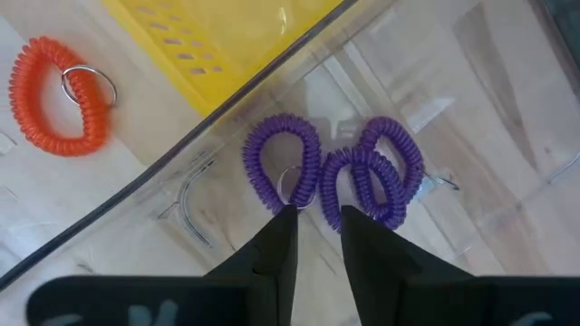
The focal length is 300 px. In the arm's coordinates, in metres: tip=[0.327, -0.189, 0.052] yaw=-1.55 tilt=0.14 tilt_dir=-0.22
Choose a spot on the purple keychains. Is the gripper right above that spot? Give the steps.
Purple keychains: pixel (357, 177)
Spot straight below the gripper: (306, 176)
Offset right in the picture ≈ 0.028 m
Offset up in the picture ≈ -0.001 m
Picture right, in the arm's axes = (cos(yaw), sin(yaw)) = (cos(-1.55), sin(-1.55)) = (0.021, -1.000)
Picture up, in the arm's axes = (-sin(yaw), cos(yaw)) = (1.000, 0.021)
Move = offset right × picture right + offset up × picture up = 0.028 × (0.021, -1.000) + (-0.001) × (1.000, 0.021) = (0.000, -0.028) m
Target = tip + move = (0.327, -0.189) + (0.000, -0.028) = (0.327, -0.217) m
Distance to move = √(0.000² + (-0.028)²) = 0.028 m
Lined up (within 0.02 m)? 0.028 ≥ 0.02, so no
